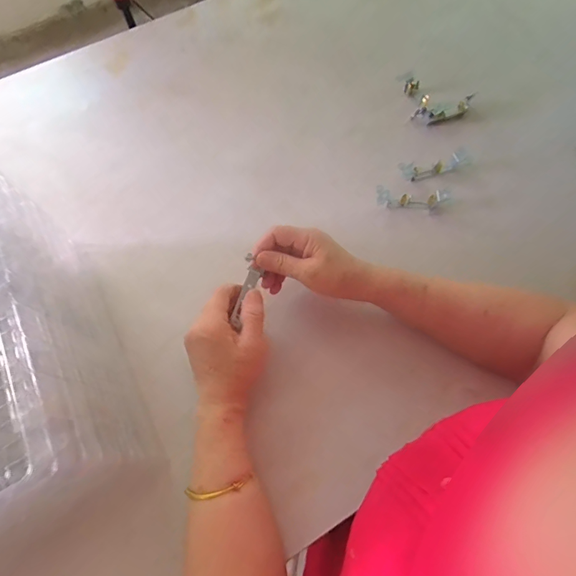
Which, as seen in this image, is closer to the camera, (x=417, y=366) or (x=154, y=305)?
(x=417, y=366)

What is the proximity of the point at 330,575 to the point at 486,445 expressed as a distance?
0.24 m

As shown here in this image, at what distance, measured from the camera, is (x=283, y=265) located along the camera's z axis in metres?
0.41

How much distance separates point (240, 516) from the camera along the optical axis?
354 mm

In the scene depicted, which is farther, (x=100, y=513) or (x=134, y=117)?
(x=134, y=117)

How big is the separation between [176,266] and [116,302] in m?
0.09

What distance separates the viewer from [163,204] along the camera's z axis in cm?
60.6

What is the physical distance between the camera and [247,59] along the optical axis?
67.3 centimetres

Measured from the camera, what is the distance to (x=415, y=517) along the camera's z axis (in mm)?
263

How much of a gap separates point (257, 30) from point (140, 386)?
69.0cm

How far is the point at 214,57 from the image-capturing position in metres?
0.68

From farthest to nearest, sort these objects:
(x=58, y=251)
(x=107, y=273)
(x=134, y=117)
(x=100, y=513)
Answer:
(x=134, y=117) > (x=107, y=273) > (x=58, y=251) > (x=100, y=513)

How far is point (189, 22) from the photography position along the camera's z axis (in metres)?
0.71

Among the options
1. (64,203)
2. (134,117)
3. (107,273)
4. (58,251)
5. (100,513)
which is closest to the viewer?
(100,513)

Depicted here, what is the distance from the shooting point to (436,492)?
272 mm

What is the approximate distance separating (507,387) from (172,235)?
1.624 ft

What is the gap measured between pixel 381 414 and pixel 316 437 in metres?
0.08

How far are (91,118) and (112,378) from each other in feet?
1.54

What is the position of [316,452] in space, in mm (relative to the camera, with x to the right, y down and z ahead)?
(33, 191, 428)

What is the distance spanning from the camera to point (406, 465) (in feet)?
1.01

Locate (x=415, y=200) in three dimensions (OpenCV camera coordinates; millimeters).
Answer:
(190, -131, 550)

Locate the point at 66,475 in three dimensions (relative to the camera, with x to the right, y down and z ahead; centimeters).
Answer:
(-15.5, 13.1, 25.8)
